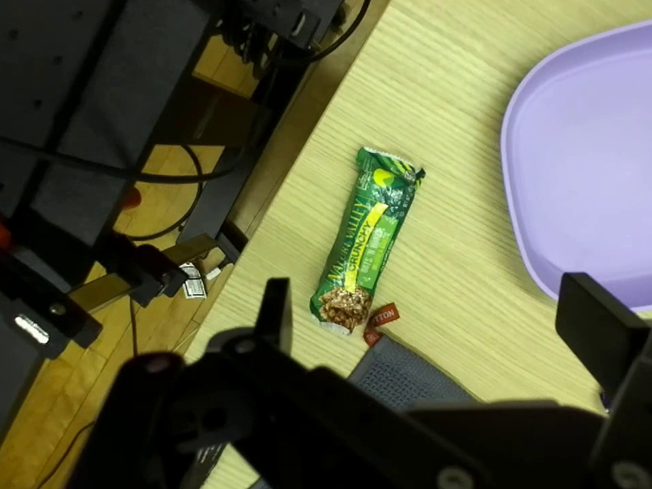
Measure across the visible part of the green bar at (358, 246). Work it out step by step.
Actual size ≈ 13.3 cm
Opposite edges: (326, 327), (395, 155)
Apparent size = √((395 - 326)² + (327 - 155)²) = 185 px
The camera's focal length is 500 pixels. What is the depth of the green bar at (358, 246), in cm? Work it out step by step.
Depth = focal length × actual size / apparent size = 500 × 13.3 / 185 = 35.9 cm
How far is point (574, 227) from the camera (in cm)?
35.5
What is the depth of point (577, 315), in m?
0.147
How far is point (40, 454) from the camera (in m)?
1.286
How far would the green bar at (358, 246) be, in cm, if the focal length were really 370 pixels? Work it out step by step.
Depth = focal length × actual size / apparent size = 370 × 13.3 / 185 = 26.6 cm
